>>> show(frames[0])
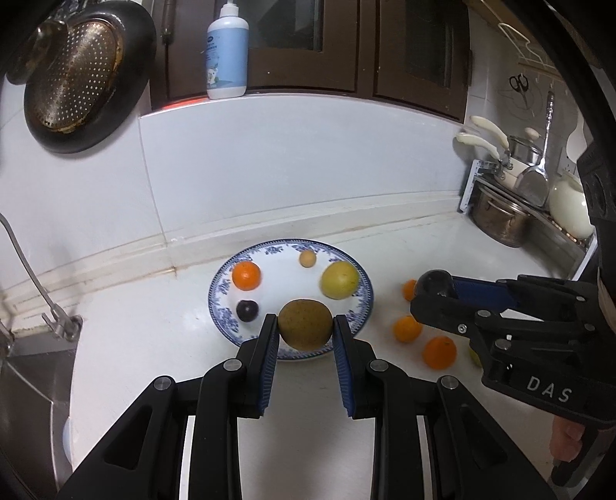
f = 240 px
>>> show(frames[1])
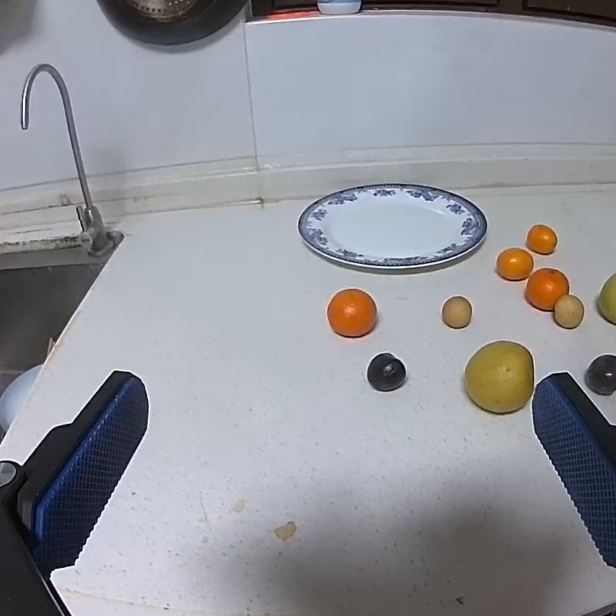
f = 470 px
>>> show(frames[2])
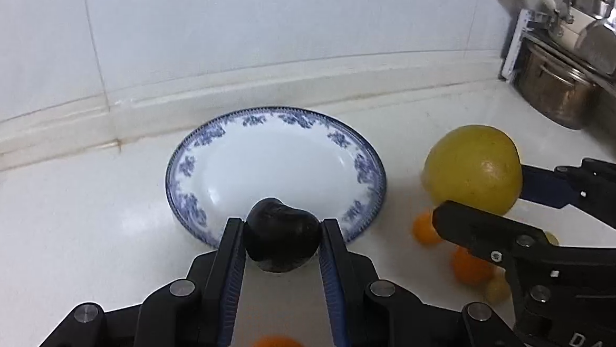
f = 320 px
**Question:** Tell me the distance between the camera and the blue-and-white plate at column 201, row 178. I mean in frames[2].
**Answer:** Approximately 31.5 cm

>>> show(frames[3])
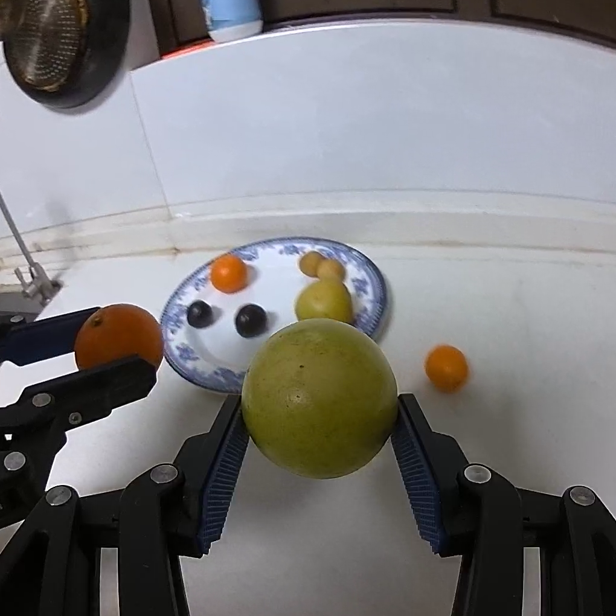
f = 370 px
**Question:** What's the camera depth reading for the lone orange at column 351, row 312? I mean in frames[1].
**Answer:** Approximately 37.0 cm

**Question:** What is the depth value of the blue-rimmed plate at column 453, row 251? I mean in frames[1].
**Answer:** Approximately 47.6 cm

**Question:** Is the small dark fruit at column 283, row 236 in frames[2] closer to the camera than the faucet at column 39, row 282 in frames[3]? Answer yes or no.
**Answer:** Yes

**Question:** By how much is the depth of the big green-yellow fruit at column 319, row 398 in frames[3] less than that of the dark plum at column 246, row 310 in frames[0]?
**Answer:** 17.3 cm

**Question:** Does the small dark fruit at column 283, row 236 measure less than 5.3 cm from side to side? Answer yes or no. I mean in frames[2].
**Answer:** Yes

